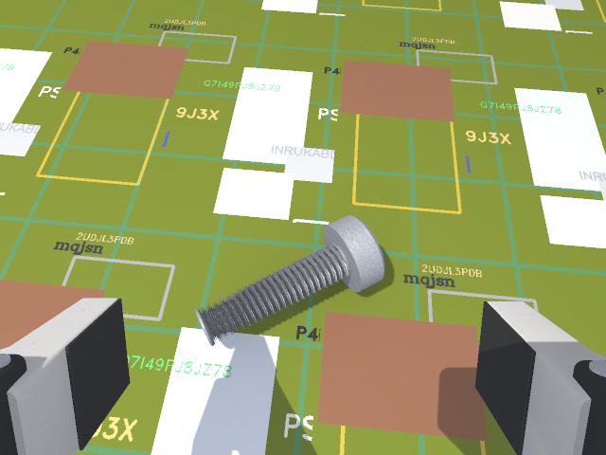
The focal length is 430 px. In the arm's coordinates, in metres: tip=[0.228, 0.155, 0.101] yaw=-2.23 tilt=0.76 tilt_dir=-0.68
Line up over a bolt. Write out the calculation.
Bolt: pixel (302, 278)
Where the gripper would land if it went straight down: (299, 393)
Error right in the picture ≈ 0.000 m
Error up in the picture ≈ 0.039 m
Picture right, in the arm's axes = (cos(yaw), sin(yaw)) = (cos(-2.23), sin(-2.23)) = (-0.612, -0.790)
Picture up, in the arm's axes = (-sin(yaw), cos(yaw)) = (0.790, -0.612)
Move = error right * picture right + error up * picture up = 0.000 * (-0.612, -0.790) + 0.039 * (0.790, -0.612) = (0.031, -0.024) m
New position = tip + move = (0.228, 0.155) + (0.031, -0.024) = (0.259, 0.131) m
Length of the move = sqrt(0.031^2 + (-0.024)^2) = 0.039 m
Lined up before the move (within 0.02 m)? 0.039 >= 0.02, so no
